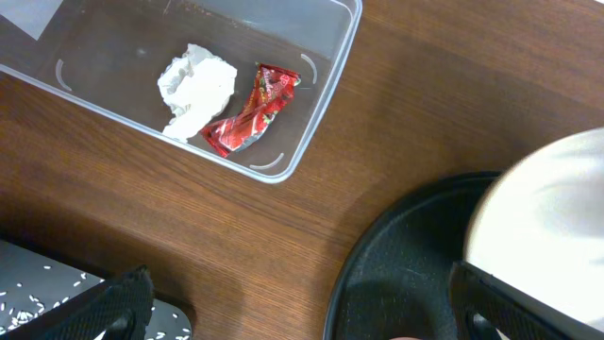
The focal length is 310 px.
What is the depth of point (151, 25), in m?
0.35
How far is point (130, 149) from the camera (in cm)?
32.5
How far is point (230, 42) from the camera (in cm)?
35.3
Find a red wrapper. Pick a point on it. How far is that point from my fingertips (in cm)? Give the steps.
Where the fingertips would meet: pixel (299, 279), depth ≈ 9.5 cm
Red wrapper: pixel (231, 133), depth ≈ 29.9 cm
Forward = object depth - fingertip depth = 29.9 - 9.5 = 20.4 cm
Right of the fingertips ≈ -6.8 cm
Down from the fingertips ≈ -7.0 cm
Straight-line distance = √(forward² + right² + down²) = √(20.4² + (-6.8)² + (-7.0)²) = 22.6 cm
